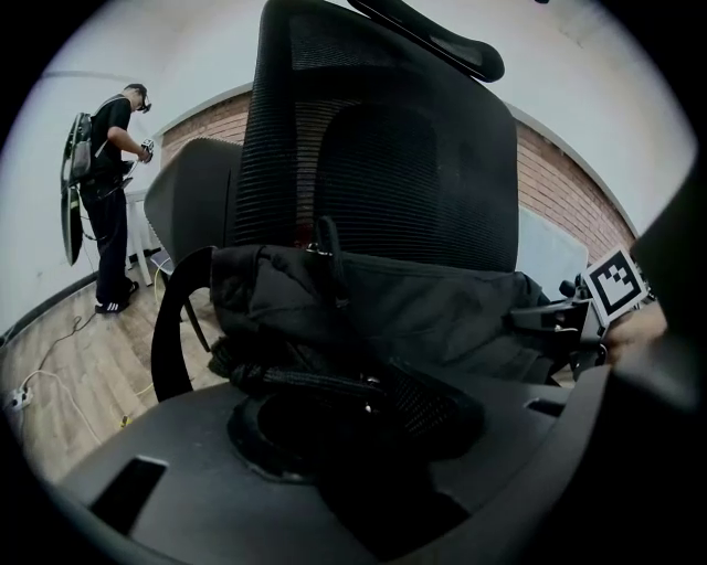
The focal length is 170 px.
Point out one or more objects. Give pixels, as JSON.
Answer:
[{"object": "coarse webbing strap", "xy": [317, 382]}]

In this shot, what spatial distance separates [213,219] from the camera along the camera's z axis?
1.341 ft

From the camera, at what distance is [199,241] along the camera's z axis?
0.397 metres
